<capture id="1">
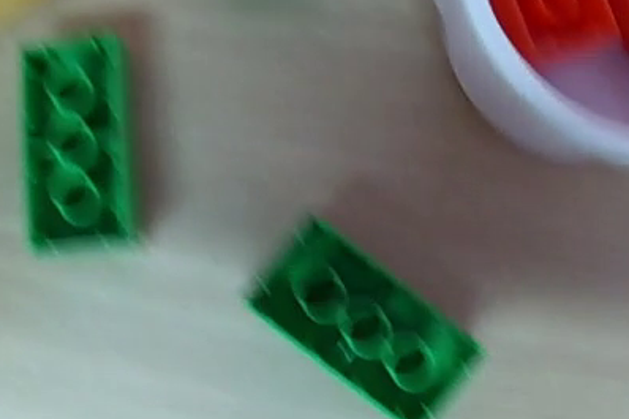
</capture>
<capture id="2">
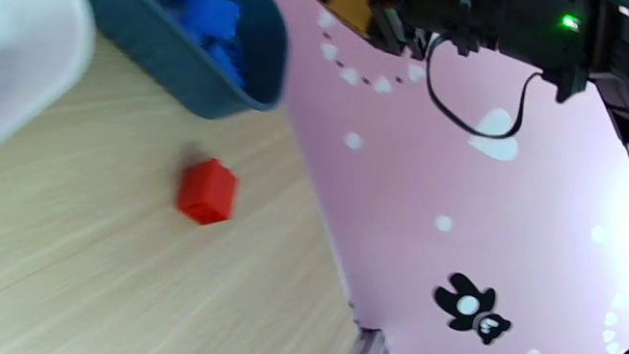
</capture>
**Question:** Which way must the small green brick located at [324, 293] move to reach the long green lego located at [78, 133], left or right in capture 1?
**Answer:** left

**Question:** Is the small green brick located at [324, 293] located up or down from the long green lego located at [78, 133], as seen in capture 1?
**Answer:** down

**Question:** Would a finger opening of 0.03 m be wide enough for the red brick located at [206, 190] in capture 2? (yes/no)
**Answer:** no

